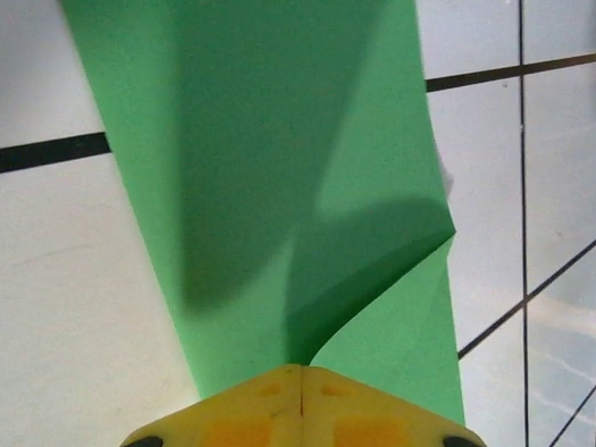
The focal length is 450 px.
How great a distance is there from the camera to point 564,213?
8.75 inches

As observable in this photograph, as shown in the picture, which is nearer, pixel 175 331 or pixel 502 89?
pixel 175 331

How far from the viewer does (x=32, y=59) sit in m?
0.072

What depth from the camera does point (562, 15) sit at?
19.6cm

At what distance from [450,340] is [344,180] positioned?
8.2 centimetres

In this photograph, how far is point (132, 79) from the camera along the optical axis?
8.3 cm

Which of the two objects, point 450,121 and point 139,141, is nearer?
point 139,141

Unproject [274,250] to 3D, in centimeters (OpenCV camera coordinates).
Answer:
(-0.6, 0.6, 10.8)

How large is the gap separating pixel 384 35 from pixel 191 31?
0.059 metres

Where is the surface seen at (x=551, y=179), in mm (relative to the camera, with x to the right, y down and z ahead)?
(117, -20, 208)

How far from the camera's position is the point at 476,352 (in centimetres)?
18.0

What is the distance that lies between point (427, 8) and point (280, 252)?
8.8 centimetres

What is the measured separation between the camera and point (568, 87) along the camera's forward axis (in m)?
0.208

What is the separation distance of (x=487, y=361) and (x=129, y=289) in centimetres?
15.7

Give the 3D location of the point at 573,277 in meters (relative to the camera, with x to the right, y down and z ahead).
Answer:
(0.147, 0.029, 0.240)

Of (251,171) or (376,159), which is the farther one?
(376,159)

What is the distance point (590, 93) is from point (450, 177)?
13.0 centimetres

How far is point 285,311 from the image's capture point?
4.41 inches

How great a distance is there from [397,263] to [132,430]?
0.087 meters

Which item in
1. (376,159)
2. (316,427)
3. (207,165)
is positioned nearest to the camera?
(316,427)

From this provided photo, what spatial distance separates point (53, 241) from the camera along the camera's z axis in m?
0.078

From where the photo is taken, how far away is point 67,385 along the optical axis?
0.082 m

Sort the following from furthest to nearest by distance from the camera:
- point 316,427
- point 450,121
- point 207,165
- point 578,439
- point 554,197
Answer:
point 578,439 > point 554,197 > point 450,121 > point 207,165 > point 316,427
